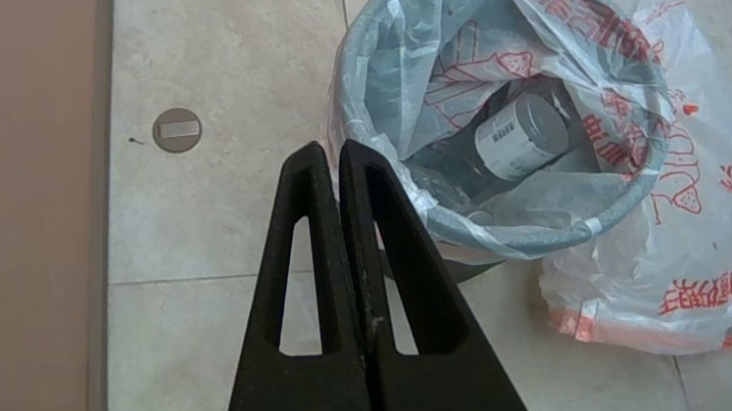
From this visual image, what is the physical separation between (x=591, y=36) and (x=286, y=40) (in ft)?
1.294

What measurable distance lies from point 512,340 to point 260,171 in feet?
1.107

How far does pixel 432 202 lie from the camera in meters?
0.451

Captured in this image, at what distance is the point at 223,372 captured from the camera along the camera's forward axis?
65.6cm

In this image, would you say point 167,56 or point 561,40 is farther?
point 167,56

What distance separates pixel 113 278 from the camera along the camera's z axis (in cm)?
65.6

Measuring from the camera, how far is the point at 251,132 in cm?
75.3

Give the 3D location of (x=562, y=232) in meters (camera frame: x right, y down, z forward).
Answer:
(0.132, 0.018, 0.461)

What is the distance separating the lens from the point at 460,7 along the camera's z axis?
0.550 metres

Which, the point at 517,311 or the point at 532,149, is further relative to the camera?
the point at 517,311

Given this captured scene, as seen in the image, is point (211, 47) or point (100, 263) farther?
point (211, 47)

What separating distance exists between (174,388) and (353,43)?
1.295 ft

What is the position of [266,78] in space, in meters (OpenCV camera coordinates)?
(-0.127, -0.158, 0.785)

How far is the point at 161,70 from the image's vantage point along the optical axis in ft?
2.487

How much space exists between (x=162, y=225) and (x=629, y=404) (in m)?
0.539

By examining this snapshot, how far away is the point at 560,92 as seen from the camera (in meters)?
0.554

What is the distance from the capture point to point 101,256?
25.04 inches

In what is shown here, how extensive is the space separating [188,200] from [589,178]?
16.33 inches

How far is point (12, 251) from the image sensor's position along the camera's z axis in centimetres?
43.7

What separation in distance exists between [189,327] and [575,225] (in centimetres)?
40.0

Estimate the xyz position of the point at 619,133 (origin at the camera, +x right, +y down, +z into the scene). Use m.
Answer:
(0.194, -0.056, 0.527)
